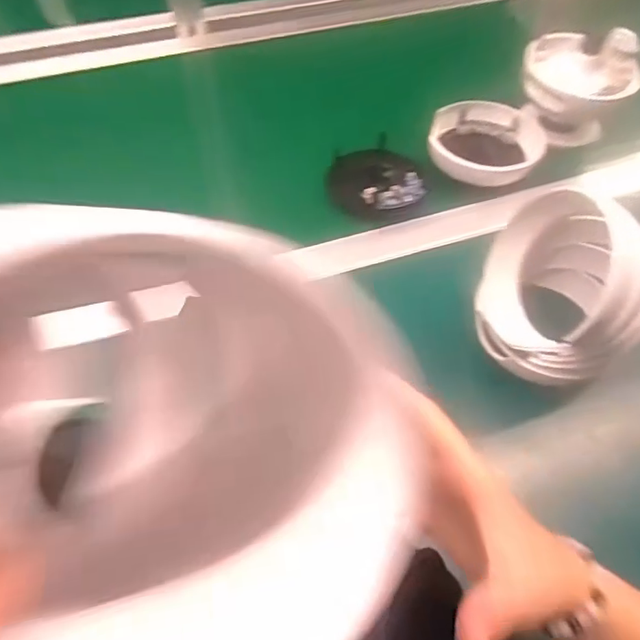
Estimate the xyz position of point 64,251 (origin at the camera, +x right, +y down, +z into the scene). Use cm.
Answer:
(-4.1, -1.1, 8.0)

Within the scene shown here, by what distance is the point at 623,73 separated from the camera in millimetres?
530

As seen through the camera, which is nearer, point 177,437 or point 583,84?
point 177,437

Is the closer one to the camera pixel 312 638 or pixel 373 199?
pixel 312 638

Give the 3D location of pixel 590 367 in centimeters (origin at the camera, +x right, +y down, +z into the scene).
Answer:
(19.0, 3.3, 35.4)

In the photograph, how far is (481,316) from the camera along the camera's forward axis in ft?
1.357

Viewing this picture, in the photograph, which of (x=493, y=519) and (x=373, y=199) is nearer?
(x=493, y=519)

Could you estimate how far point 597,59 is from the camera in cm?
53.6

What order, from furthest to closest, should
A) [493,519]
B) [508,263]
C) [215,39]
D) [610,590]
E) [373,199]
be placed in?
[215,39]
[373,199]
[508,263]
[610,590]
[493,519]

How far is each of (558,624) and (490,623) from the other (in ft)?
0.279

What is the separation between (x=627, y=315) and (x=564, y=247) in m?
0.109

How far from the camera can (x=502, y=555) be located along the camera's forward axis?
215mm

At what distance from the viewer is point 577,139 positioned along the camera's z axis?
24.19 inches

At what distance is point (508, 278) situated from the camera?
0.418 meters

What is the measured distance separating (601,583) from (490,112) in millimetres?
476

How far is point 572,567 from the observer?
23.4cm

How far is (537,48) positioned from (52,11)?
0.875 meters

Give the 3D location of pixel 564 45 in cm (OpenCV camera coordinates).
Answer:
(27.0, -30.2, 55.6)

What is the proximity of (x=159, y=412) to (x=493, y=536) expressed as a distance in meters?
0.152

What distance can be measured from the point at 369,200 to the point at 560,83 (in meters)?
0.273

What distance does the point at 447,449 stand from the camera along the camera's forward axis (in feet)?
0.776

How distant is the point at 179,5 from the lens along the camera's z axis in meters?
0.688

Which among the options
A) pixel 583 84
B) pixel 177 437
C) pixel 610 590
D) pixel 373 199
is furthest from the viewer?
pixel 583 84
